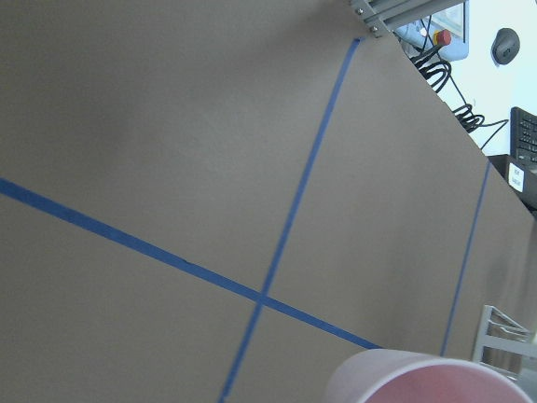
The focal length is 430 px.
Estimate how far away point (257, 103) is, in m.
0.445
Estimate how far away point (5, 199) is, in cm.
29.9
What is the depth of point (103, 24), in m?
0.342
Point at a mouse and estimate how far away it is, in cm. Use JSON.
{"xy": [506, 44], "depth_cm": 103.6}
